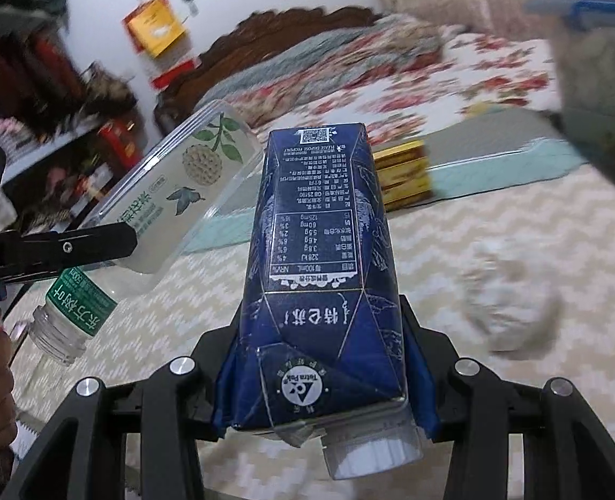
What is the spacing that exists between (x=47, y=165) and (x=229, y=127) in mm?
1820

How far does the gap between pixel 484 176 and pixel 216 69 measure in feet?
7.18

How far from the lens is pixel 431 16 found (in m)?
1.46

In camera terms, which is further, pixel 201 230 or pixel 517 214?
pixel 201 230

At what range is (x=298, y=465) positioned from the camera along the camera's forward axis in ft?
0.52

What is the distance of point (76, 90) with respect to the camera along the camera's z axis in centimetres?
145.9

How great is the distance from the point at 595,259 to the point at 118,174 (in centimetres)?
228.3

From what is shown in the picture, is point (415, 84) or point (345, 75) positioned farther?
point (345, 75)

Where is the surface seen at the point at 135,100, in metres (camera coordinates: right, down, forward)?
(-1.221, -1.015, 1.917)

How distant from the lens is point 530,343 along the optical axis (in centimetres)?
15.8

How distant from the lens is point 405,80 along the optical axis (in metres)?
1.12

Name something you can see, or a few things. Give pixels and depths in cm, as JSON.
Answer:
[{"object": "blue milk carton", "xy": [319, 258], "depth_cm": 9.5}]

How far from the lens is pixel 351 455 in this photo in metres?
0.08

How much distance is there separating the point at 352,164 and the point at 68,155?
2120mm

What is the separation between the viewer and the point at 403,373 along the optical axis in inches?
2.94

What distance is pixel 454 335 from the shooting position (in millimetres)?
188

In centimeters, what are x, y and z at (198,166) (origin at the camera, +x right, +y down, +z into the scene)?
(-6.8, -5.1, 19.3)

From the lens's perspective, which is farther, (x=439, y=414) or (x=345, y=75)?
(x=345, y=75)
